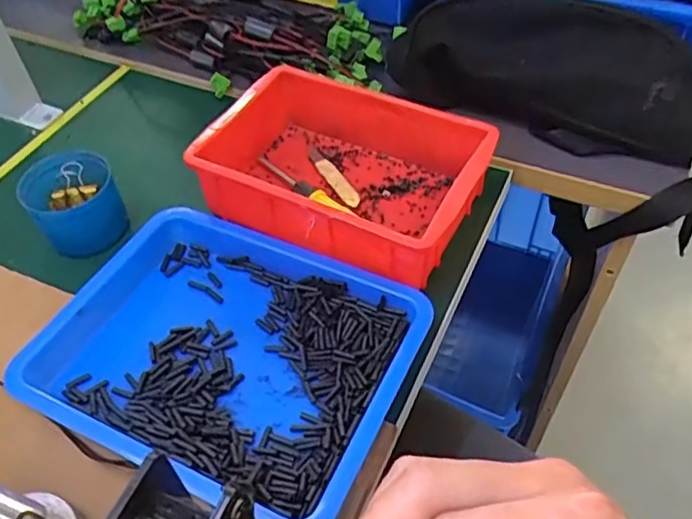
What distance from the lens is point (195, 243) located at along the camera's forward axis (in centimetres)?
47.0

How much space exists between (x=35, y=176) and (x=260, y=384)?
239mm

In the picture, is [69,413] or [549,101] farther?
[549,101]

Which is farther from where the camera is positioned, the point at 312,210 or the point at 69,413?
the point at 312,210

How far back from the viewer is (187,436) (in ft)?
1.187

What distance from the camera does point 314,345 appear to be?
1.326 feet

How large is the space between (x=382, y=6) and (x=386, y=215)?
27.8 cm

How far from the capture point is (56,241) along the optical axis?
0.465m

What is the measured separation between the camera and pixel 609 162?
0.509 metres

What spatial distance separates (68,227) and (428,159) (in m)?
0.280

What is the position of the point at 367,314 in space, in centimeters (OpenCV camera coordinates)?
(1.4, 3.6, 41.8)

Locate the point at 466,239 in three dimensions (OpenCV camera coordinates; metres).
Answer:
(0.091, -0.015, 0.479)

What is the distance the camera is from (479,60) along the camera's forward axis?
20.07 inches

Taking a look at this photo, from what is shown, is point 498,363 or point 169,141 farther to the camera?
point 498,363

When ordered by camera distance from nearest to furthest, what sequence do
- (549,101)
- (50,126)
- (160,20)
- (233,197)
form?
(233,197)
(549,101)
(50,126)
(160,20)

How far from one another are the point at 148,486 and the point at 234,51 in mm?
451

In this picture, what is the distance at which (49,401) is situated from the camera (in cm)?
36.3

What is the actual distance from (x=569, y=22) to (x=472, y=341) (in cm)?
74.0

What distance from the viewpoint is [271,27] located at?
1.907 ft

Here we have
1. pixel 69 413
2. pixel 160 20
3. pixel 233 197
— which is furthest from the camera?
pixel 160 20

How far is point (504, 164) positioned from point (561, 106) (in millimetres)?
63

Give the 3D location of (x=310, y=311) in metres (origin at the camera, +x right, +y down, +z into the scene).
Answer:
(-0.023, 0.035, 0.422)

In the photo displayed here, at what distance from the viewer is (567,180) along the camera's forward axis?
50.8cm
